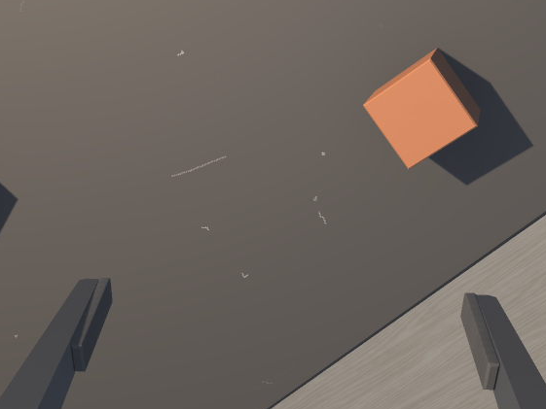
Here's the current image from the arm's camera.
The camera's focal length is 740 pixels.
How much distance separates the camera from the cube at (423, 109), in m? approx. 0.305 m
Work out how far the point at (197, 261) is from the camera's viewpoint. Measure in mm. approx. 400 mm
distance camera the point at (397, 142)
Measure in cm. approx. 31.3 cm
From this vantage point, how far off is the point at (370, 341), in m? approx. 1.212 m
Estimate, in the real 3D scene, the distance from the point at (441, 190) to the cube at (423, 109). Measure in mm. approx. 57 mm
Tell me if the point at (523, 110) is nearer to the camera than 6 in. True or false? false
